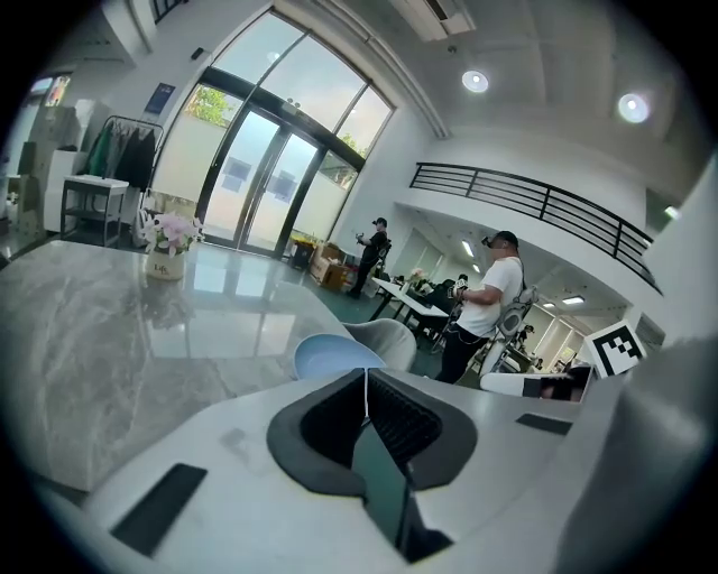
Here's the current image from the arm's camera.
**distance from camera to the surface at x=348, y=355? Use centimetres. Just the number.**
46.7

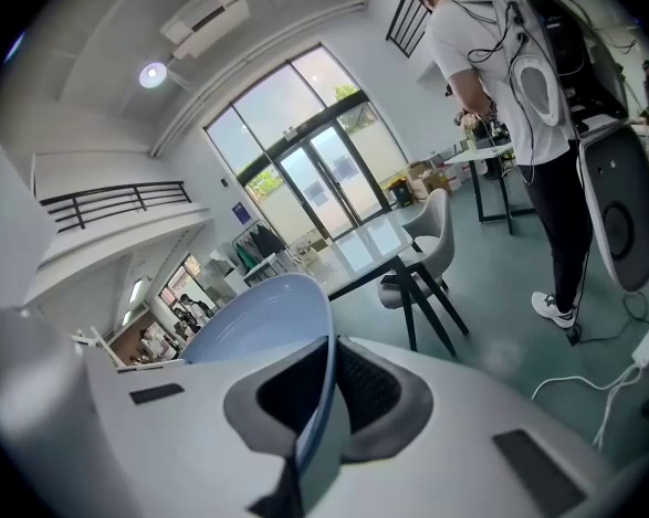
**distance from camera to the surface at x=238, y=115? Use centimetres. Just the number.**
296.2

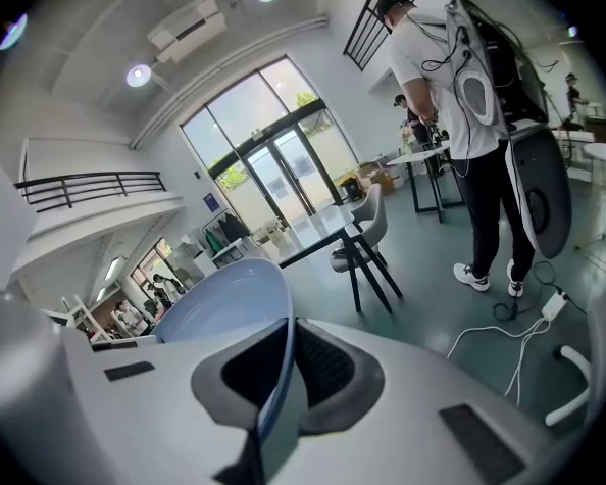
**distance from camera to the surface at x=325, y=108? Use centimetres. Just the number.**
326.2

